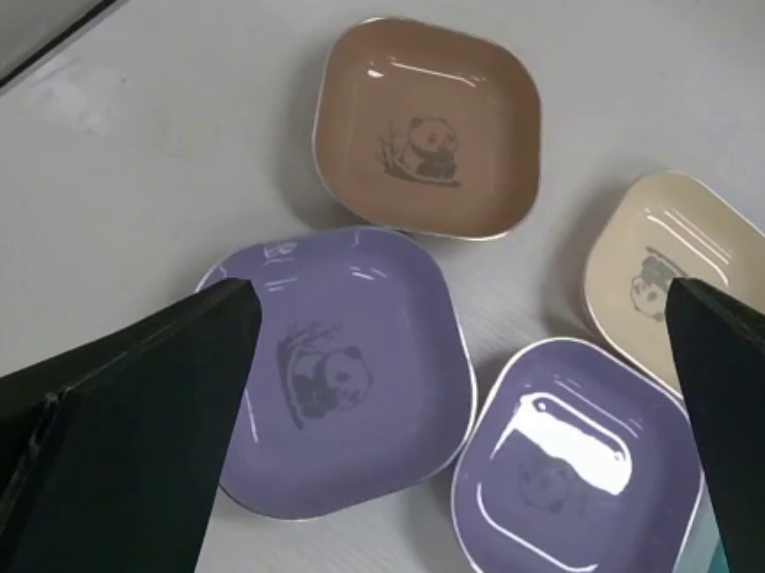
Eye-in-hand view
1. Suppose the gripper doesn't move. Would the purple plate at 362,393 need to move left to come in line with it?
No.
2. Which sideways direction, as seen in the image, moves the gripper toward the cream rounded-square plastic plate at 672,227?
Right.
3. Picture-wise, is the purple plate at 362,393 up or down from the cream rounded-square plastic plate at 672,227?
Down.
